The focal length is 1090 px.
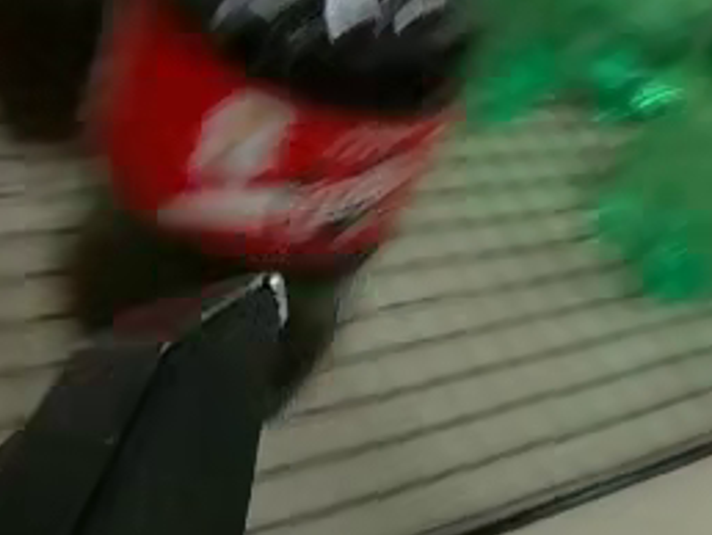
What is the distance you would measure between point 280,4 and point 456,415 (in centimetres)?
15.6

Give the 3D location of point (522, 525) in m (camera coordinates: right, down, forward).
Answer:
(0.044, 0.068, 0.284)

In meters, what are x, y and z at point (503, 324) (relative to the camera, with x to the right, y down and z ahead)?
(0.046, 0.018, 0.336)

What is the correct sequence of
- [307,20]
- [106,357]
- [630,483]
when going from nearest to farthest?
[106,357], [307,20], [630,483]

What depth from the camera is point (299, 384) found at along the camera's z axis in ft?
0.960

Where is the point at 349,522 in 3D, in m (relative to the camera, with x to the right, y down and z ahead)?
(-0.001, 0.062, 0.269)

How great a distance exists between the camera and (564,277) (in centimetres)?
36.0

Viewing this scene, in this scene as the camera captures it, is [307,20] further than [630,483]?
No

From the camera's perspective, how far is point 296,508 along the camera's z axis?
0.268 metres

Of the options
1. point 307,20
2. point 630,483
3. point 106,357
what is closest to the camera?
point 106,357

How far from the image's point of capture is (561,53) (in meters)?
0.329

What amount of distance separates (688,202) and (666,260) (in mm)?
28

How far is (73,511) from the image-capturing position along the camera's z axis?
68mm

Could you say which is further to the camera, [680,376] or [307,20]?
[680,376]

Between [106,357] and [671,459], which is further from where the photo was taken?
[671,459]

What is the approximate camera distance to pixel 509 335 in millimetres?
333

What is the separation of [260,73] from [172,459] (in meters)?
0.113

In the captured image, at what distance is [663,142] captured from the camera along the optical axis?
1.077 feet

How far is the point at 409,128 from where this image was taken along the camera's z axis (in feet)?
0.643

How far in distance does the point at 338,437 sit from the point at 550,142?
0.173 m

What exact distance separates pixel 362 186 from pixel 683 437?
169mm

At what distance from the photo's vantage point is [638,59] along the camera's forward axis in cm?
32.0

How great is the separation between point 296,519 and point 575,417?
0.094 metres
